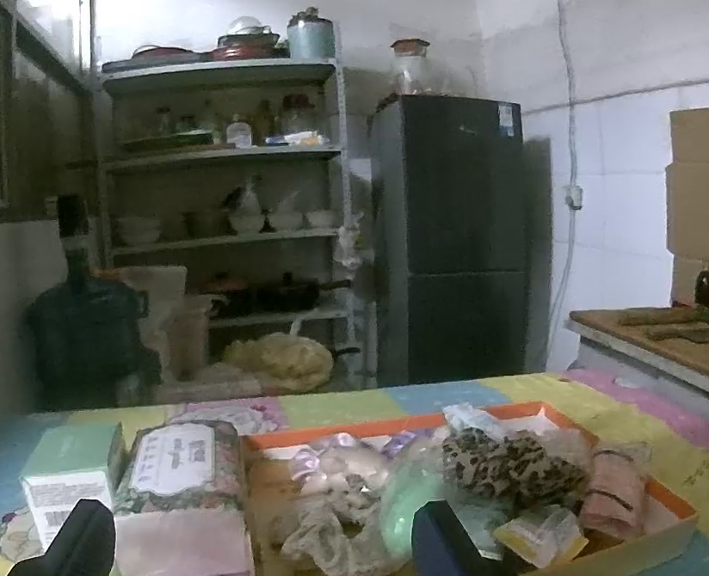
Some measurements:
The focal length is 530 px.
<question>In the actual world, the spot at pixel (361, 481) is how far from the spot at pixel (369, 292)?</question>
<answer>2.15 m</answer>
<question>I want the one farther from the camera, the spot at pixel (502, 498) or the spot at pixel (338, 191).</question>
<answer>the spot at pixel (338, 191)</answer>
<question>How far would I have to move to get from the spot at pixel (63, 238) to the spot at pixel (527, 112) in a straight line?</question>
<answer>2.14 m</answer>
<question>For this image, is the spot at pixel (527, 112) less than 5 m away from the camera? (Y/N)</question>
<answer>Y</answer>
<question>I'd like to know the distance between the spot at pixel (338, 191) and the spot at pixel (502, 498).</question>
<answer>2.04 m</answer>
